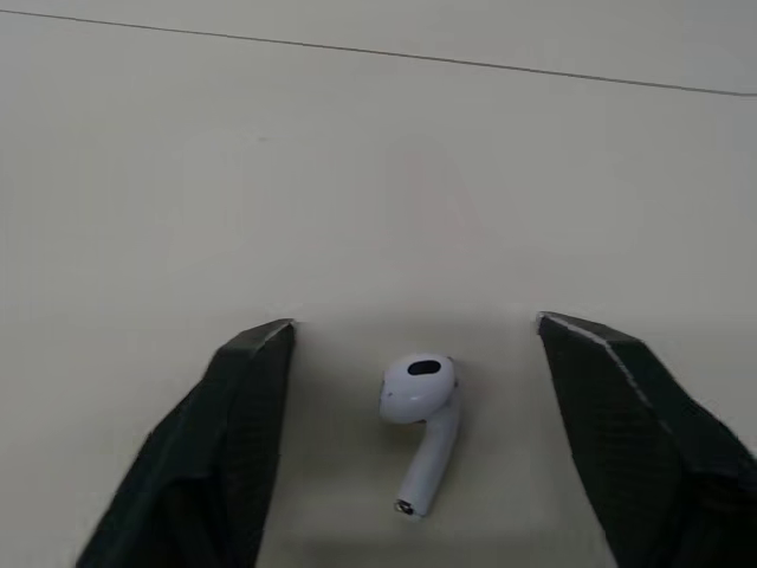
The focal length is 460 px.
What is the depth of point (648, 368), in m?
0.07
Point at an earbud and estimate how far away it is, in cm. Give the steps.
Position in the image: (419, 391)
Endpoints: (419, 354), (419, 518)
Size in the image = 518 − 354 = 164 px
Physical size ≈ 3.1 cm
Distance = focal length × physical size ÷ size in the image = 460 × 3.1 ÷ 164 = 8.7 cm
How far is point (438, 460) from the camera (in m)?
0.09
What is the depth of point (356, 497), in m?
0.09
